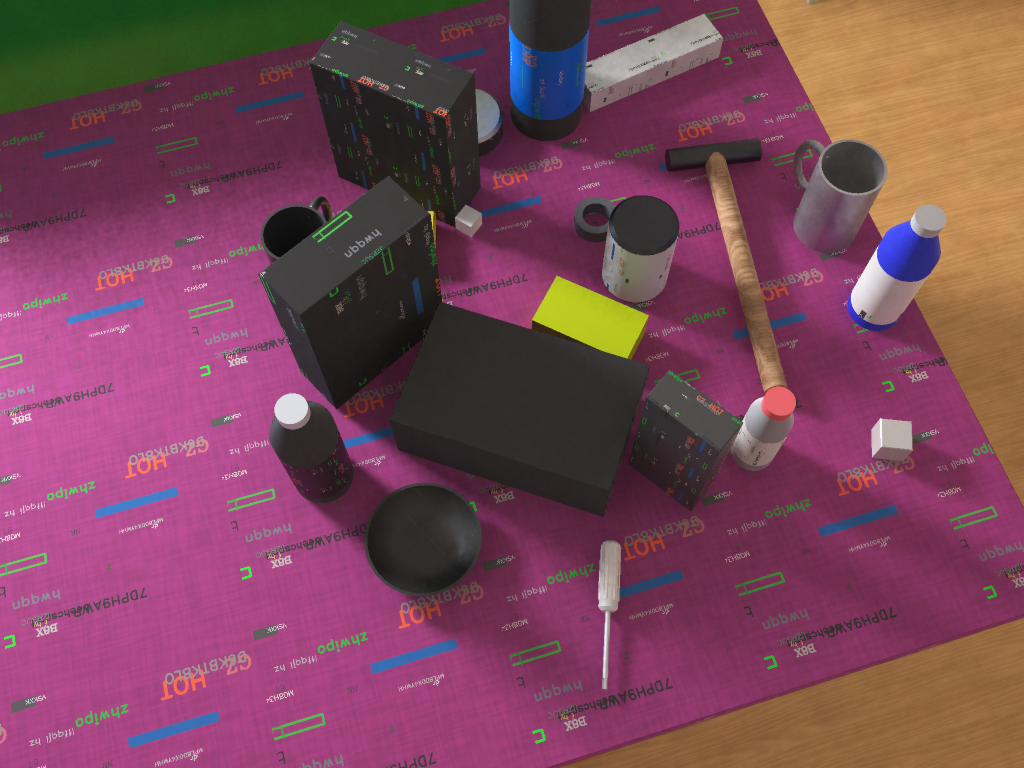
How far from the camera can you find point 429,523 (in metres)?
1.087

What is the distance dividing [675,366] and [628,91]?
0.372 metres

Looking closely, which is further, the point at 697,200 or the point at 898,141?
the point at 898,141

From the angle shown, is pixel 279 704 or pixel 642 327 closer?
pixel 279 704

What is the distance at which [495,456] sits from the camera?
3.408 feet

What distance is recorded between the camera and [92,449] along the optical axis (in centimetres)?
112.7

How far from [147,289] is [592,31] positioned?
64.0 cm

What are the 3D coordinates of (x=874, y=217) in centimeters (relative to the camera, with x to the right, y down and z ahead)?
(78.9, -36.2, 231.3)

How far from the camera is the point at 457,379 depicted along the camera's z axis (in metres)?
1.065

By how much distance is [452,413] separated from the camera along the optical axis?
3.445ft

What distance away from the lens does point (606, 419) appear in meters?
1.047

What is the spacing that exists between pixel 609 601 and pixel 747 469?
0.209 meters

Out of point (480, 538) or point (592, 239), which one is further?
point (592, 239)

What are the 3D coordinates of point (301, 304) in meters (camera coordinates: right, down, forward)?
(-0.189, -0.071, 0.955)

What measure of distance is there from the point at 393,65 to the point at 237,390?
0.383 meters

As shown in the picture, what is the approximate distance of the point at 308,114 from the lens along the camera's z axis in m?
1.309

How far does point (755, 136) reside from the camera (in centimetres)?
129.2

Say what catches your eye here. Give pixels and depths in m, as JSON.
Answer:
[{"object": "block", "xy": [891, 439], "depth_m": 1.093}, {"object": "bottle", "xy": [764, 429], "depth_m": 1.025}]
